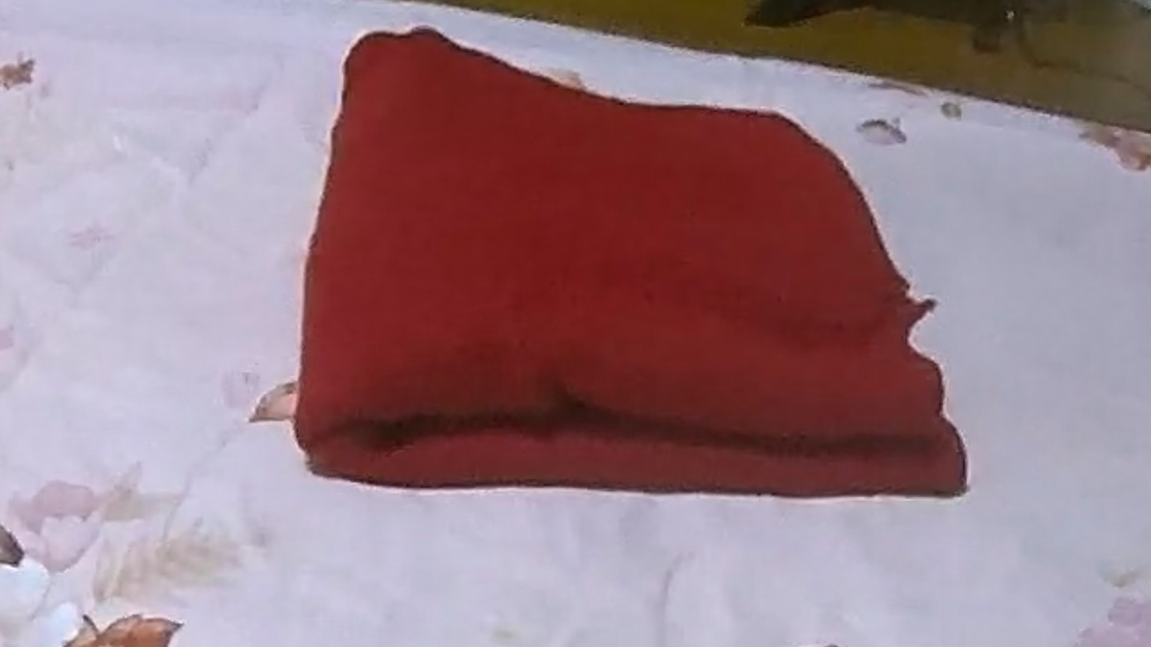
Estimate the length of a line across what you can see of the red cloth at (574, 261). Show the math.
Actual size ≈ 24.7 cm
Edge pixels: (309, 255), (895, 269)
Size in pixels = √((895 − 309)² + (269 − 255)²) = 586 px
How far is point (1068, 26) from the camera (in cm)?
128.6
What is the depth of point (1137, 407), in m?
0.544
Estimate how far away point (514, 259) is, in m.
0.527
